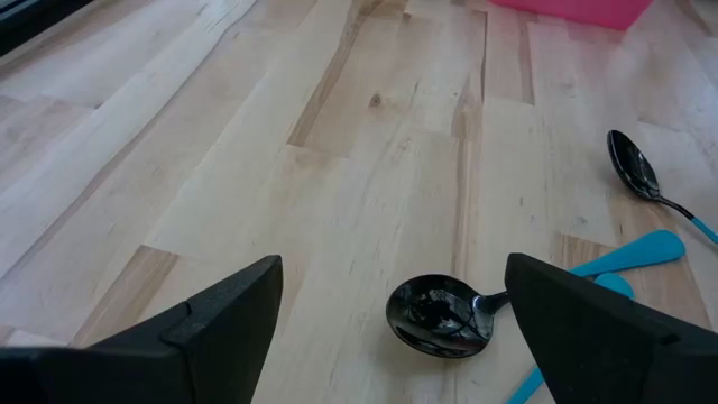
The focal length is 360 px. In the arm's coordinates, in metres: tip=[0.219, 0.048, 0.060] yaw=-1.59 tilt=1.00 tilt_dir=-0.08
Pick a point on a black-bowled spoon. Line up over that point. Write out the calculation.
Black-bowled spoon: at (632, 166)
Going straight down, the gripper lands at: (369, 344)
Offset right in the image ≈ 0.180 m
Offset up in the image ≈ 0.117 m
Image right, in the arm's axes = (cos(yaw), sin(yaw)) = (cos(-1.59), sin(-1.59)) = (-0.019, -1.000)
Image up, in the arm's axes = (-sin(yaw), cos(yaw)) = (1.000, -0.019)
Move = offset right · image right + offset up · image up = 0.180 · (-0.019, -1.000) + 0.117 · (1.000, -0.019) = (0.114, -0.182) m
New position = tip + move = (0.219, 0.048) + (0.114, -0.182) = (0.333, -0.134) m
Length of the move = √(0.114² + (-0.182)²) = 0.215 m
Lined up before the move (within 0.02 m)? 0.215 ≥ 0.02, so no
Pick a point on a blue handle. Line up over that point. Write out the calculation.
Blue handle: at (697, 222)
Going straight down, the gripper lands at: (369, 344)
Offset right in the image ≈ 0.211 m
Offset up in the image ≈ 0.078 m
Image right, in the arm's axes = (cos(yaw), sin(yaw)) = (cos(-1.59), sin(-1.59)) = (-0.019, -1.000)
Image up, in the arm's axes = (-sin(yaw), cos(yaw)) = (1.000, -0.019)
Move = offset right · image right + offset up · image up = 0.211 · (-0.019, -1.000) + 0.078 · (1.000, -0.019) = (0.074, -0.212) m
New position = tip + move = (0.219, 0.048) + (0.074, -0.212) = (0.293, -0.164) m
Length of the move = √(0.074² + (-0.212)²) = 0.225 m
Lined up before the move (within 0.02 m)? 0.225 ≥ 0.02, so no
